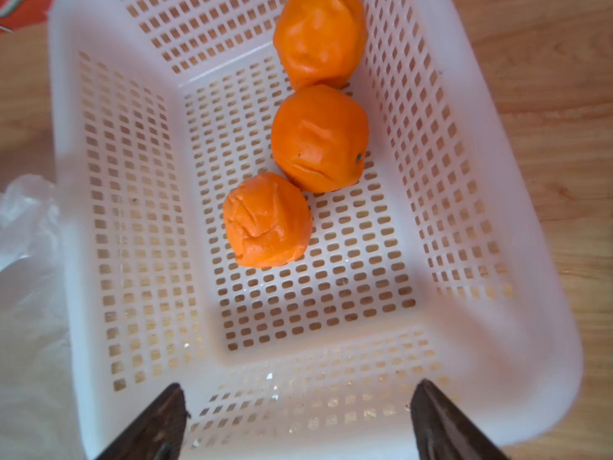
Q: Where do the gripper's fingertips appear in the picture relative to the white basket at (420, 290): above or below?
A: Below.
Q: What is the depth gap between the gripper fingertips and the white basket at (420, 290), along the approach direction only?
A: 12.3 cm.
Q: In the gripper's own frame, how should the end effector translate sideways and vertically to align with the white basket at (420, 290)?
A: 9.4 cm right, 5.0 cm down.
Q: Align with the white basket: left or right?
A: Right.
